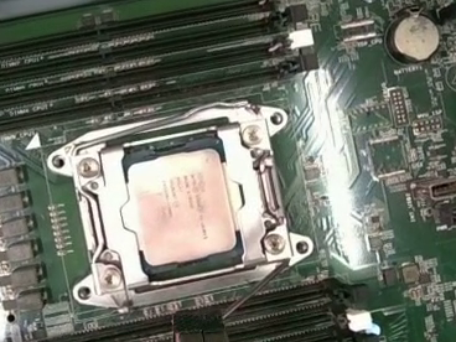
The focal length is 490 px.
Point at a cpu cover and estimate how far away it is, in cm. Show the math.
Position in the image: (102, 211)
Edges: (83, 225), (278, 185)
Size in pixels = √((278 - 83)² + (225 - 185)²) = 199 px
Real size ≈ 8.3 cm
Depth = focal length · real size / size in pixels = 490 · 8.3 / 199 = 20.4 cm
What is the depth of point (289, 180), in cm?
21.1
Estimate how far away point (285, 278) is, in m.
0.210
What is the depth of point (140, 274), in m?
0.201
